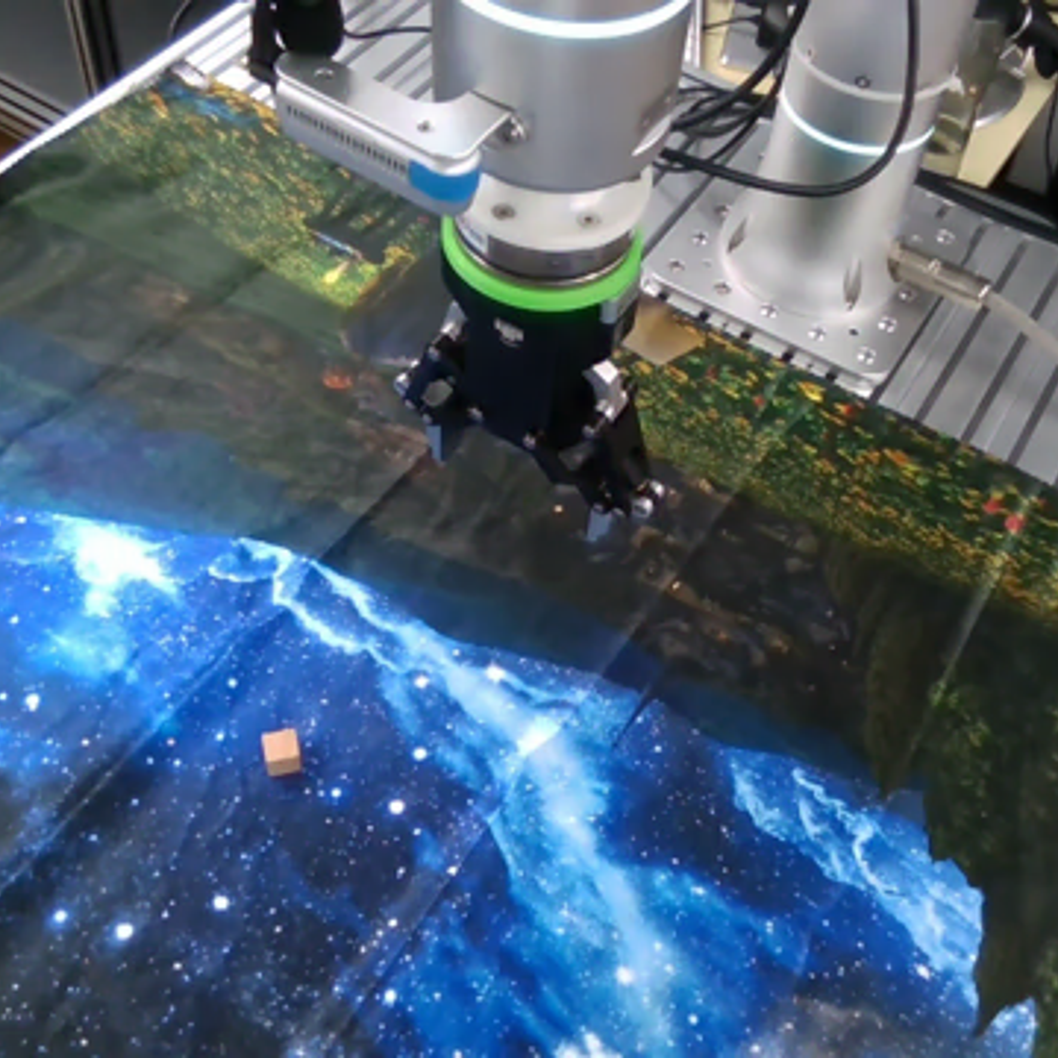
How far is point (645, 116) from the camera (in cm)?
50.4
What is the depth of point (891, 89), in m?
0.975
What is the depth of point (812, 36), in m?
0.981
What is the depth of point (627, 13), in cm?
45.9
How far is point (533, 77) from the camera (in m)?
0.477
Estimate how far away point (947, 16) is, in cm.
93.5
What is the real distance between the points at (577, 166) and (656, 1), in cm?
7.0
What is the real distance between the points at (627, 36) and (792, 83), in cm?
59.5
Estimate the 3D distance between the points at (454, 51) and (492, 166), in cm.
4.5
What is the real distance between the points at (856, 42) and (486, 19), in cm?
55.7
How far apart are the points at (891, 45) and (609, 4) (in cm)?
55.6
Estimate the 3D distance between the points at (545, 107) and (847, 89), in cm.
56.0
